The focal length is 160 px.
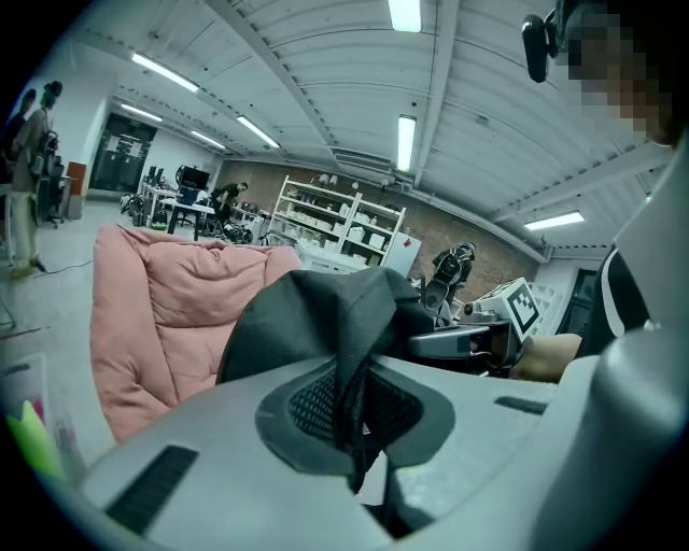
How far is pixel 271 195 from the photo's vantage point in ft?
13.582

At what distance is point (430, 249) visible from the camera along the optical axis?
11.723 ft

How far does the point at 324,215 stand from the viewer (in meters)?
3.690

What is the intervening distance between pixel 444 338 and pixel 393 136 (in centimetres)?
325.1

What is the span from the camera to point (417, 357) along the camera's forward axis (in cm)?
17.1

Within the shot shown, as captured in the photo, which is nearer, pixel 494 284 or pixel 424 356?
pixel 424 356

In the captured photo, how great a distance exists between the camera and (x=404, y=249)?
10.481 feet

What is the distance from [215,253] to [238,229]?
3532mm

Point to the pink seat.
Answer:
(163, 313)

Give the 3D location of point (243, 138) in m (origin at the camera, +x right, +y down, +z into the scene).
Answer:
(-2.977, -3.985, 3.421)

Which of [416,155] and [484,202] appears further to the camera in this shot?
[484,202]

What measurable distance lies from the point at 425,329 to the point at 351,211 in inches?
140.42

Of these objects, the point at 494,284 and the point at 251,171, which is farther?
the point at 251,171

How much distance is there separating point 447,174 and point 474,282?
2.571 m

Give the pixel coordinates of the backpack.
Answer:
(324, 313)

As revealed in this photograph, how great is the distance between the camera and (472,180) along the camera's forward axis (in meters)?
2.316

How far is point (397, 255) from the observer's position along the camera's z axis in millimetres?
3233

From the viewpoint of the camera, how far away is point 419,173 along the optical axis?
272.7cm

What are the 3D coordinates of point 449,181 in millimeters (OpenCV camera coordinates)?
(2110, -1927, 2739)
